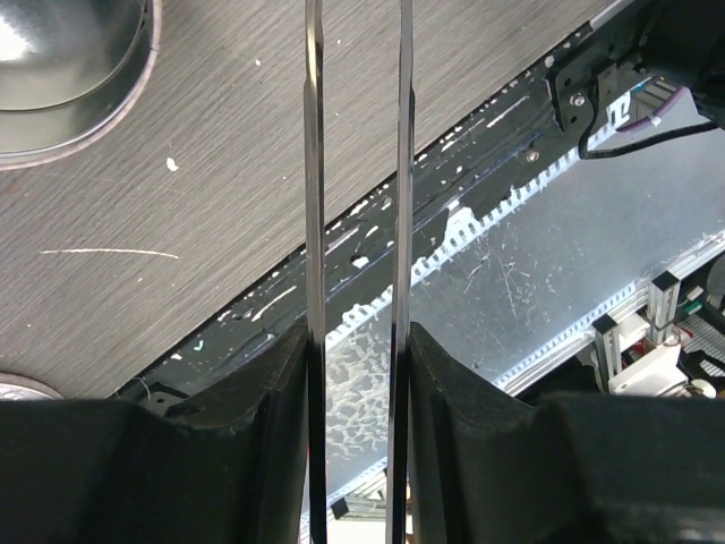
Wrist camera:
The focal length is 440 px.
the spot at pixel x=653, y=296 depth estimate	28.7 inches.
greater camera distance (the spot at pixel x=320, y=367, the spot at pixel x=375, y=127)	The spot at pixel x=375, y=127.
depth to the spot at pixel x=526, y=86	13.4 inches.
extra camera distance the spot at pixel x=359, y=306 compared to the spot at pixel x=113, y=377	2.6 inches.
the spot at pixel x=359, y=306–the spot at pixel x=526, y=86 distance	9.3 inches.
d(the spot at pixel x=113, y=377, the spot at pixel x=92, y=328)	2.5 inches.
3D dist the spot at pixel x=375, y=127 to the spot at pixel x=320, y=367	8.9 inches.
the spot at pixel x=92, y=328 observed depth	12.7 inches.
